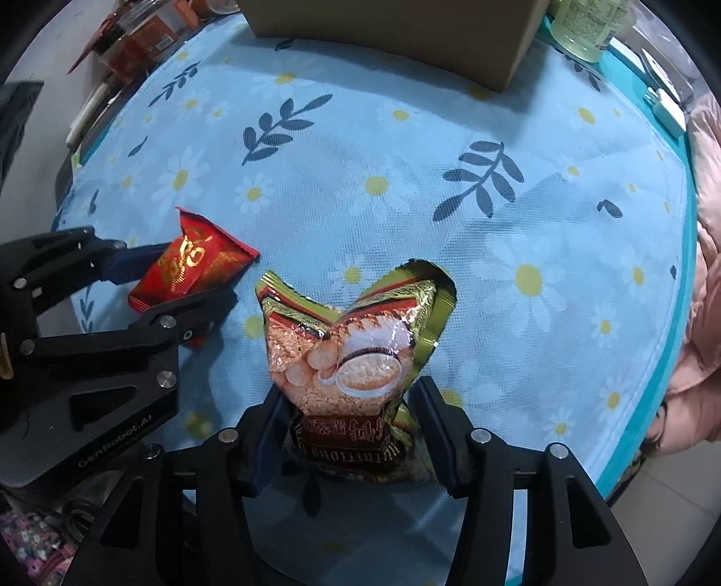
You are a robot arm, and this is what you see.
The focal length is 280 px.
**Question:** What's the range from the camera to the spot at pixel (510,371)?
A: 11 centimeters
B: 5 centimeters
**Answer:** A

**Question:** Find the depth of the spot at pixel (369,499).
A: 7 centimeters
B: 11 centimeters
**Answer:** B

**Question:** So how far away from us is the spot at pixel (537,438) in this picture?
A: 16 centimeters
B: 11 centimeters
**Answer:** B

**Question:** Depth estimate for the spot at pixel (450,157), please.
A: 39 centimeters
B: 70 centimeters
C: 22 centimeters
D: 13 centimeters
**Answer:** D

**Question:** What depth would a depth sensor at the camera report for the spot at pixel (335,529)?
A: 5 centimeters
B: 11 centimeters
C: 8 centimeters
**Answer:** B

**Question:** what is distance between the spot at pixel (450,157) and the spot at pixel (369,499)
A: 39 centimeters
B: 85 centimeters
C: 18 centimeters
**Answer:** C

